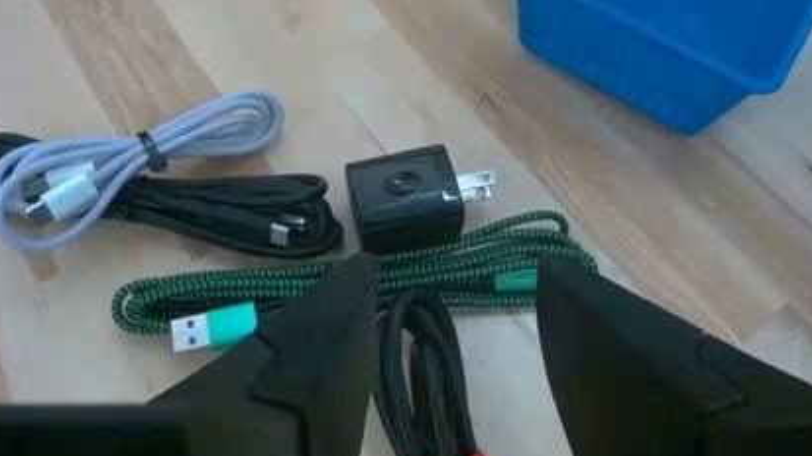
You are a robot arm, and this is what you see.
The black charger plug — depth? In centimetres, please. Roughly is fine. 23 cm
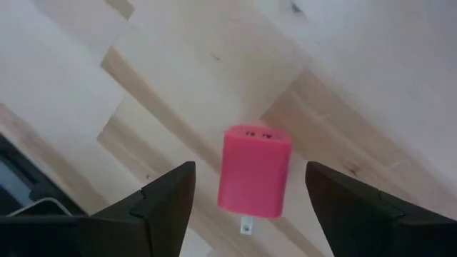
The pink plug-in charger block — depth? In centimetres, please. Roughly is fine. 11 cm
